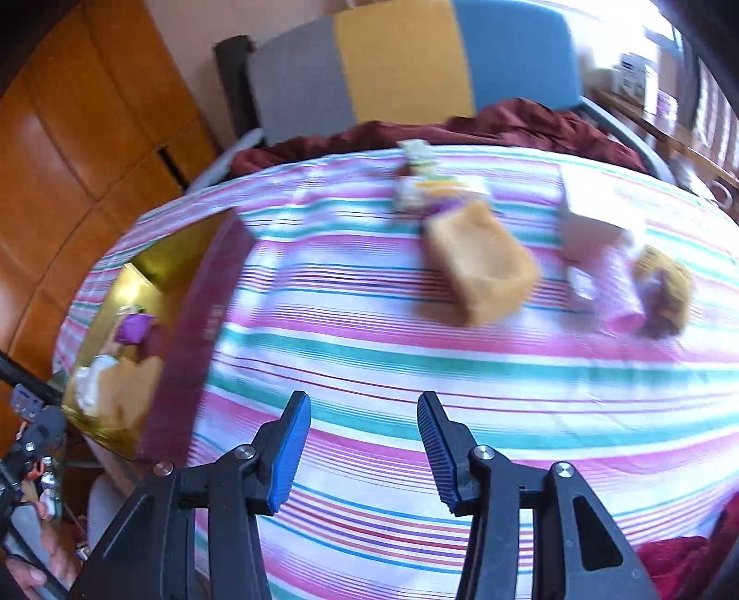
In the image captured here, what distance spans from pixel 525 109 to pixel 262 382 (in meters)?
0.629

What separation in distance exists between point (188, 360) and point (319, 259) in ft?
0.491

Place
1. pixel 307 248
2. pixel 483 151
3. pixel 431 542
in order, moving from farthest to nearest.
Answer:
1. pixel 483 151
2. pixel 307 248
3. pixel 431 542

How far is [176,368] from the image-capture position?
180 millimetres

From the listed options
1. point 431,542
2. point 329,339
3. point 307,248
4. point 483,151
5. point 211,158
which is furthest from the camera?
point 211,158

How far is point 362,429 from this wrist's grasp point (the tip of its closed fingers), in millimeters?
47

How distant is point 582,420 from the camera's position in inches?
5.14

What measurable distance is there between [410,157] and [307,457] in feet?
1.038

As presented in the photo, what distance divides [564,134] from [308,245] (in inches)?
22.31

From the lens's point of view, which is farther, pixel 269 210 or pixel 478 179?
pixel 269 210

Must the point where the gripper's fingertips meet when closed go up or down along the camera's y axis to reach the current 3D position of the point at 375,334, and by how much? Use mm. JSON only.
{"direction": "up", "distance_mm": 27}

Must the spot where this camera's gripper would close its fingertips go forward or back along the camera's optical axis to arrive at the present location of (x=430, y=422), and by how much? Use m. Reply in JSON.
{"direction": "back", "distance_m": 0.035}

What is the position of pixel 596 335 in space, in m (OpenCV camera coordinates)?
(0.173, 0.010, 0.157)

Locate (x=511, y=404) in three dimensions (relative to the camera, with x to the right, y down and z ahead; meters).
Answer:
(0.091, 0.051, 0.152)

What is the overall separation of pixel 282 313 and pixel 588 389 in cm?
24.4

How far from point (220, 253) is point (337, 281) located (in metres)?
0.119

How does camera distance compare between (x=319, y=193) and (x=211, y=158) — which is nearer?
(x=319, y=193)

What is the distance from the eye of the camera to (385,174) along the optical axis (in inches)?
12.77

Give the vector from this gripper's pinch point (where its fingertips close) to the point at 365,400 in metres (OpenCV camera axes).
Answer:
(0.000, 0.014, 0.047)

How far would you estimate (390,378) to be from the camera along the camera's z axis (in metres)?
0.182

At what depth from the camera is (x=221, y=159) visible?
2.389 feet

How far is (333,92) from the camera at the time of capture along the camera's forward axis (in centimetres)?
69.4

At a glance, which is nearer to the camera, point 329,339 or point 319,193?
point 329,339

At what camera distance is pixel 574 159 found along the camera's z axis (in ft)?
0.903

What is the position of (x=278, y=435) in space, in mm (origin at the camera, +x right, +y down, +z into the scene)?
(-29, 38, 87)

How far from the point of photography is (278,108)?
771mm

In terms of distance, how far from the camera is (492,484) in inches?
2.36
